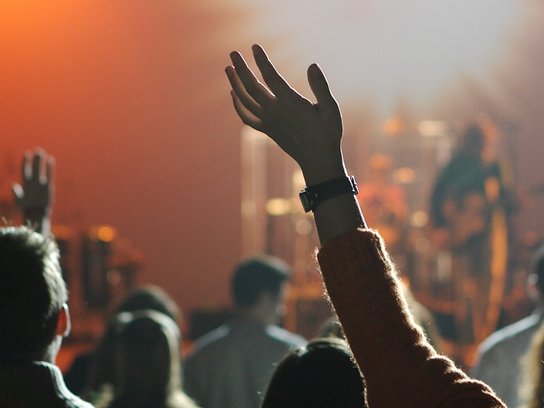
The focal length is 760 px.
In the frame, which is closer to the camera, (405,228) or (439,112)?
(405,228)

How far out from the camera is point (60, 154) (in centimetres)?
993

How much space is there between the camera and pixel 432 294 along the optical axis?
8.34 m

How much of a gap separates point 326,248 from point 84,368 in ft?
8.78

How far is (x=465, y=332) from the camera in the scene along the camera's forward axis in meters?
7.19

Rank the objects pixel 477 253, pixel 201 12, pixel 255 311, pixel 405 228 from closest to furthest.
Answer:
pixel 255 311 → pixel 477 253 → pixel 405 228 → pixel 201 12

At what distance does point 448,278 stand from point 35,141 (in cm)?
540

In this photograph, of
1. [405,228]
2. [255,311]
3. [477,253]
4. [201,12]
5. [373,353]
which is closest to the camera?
[373,353]

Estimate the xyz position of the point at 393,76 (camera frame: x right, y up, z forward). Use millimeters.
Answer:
(1714, 1802, 10723)

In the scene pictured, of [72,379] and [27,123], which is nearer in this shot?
[72,379]

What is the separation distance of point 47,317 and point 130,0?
900 centimetres

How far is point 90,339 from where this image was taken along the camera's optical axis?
8535 mm

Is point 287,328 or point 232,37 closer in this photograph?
point 287,328

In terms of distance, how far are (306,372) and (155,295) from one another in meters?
2.36

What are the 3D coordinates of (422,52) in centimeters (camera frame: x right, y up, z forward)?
(212, 214, 1064)

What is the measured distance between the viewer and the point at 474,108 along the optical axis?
10.8 metres

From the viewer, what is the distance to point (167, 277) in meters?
10.1

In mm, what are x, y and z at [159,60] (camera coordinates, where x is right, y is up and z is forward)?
(-1473, 1881, 10089)

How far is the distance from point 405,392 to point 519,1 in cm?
1054

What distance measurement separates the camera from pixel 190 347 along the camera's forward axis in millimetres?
8825

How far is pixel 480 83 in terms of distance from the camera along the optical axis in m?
10.8

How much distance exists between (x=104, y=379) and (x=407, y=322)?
232 cm

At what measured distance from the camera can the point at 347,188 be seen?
1.06 meters
